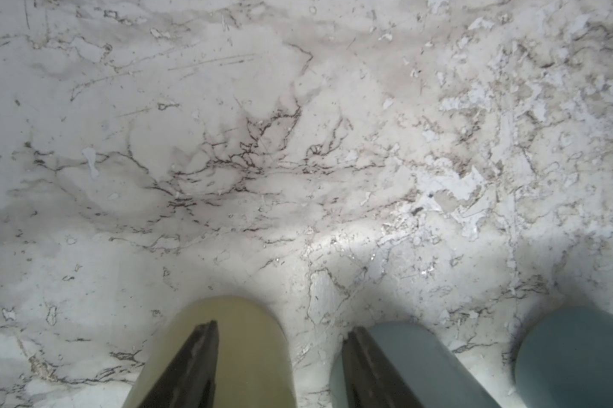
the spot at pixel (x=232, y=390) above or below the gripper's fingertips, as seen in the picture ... below
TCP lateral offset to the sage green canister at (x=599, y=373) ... 15.4 centimeters to the right
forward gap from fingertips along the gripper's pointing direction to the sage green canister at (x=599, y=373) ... 1.9 centimeters
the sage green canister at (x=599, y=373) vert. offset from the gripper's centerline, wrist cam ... 5.3 centimeters down
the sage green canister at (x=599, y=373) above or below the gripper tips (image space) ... below
